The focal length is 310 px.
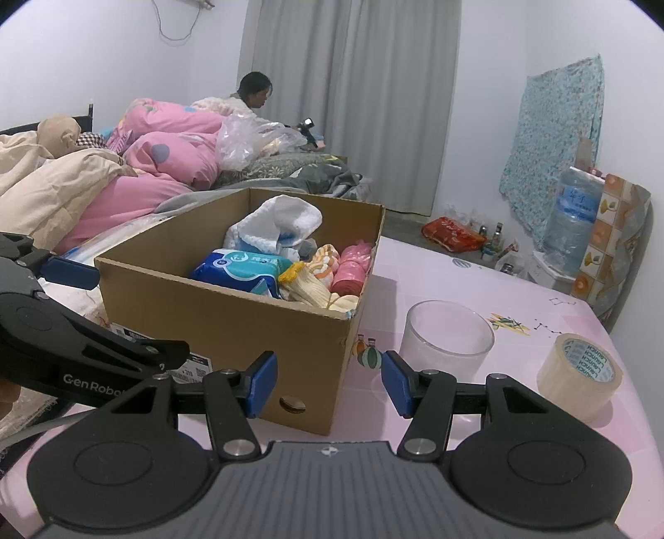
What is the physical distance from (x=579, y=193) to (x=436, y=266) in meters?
0.829

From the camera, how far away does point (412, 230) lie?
232.0cm

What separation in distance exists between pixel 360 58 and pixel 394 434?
3.039 meters

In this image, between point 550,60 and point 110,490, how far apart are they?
245.9 cm

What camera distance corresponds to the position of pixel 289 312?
0.172 m

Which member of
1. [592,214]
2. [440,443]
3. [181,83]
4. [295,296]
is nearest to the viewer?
[440,443]

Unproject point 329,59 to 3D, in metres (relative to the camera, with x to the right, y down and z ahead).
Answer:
(-0.018, -2.124, 2.379)

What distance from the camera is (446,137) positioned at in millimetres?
2376

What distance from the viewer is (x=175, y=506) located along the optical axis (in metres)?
0.036

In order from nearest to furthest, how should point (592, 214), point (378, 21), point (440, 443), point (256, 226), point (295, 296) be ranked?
1. point (440, 443)
2. point (295, 296)
3. point (256, 226)
4. point (592, 214)
5. point (378, 21)

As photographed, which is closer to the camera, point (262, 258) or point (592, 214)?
point (262, 258)

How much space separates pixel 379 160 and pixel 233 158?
2176 mm

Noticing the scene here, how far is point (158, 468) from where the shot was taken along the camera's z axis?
1.76 inches

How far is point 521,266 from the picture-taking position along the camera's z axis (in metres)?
1.511

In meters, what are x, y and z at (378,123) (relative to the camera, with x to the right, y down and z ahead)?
(0.425, -1.442, 2.502)

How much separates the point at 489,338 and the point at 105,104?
9.140 ft

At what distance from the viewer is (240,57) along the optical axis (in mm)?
2304

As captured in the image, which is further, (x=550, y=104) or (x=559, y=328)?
(x=550, y=104)

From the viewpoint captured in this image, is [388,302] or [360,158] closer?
[388,302]

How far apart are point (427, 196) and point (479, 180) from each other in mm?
512

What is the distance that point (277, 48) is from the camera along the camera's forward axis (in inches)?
94.41

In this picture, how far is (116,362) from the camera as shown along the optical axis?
0.317 feet

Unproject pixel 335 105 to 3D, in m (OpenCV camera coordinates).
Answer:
(0.040, -1.652, 2.537)
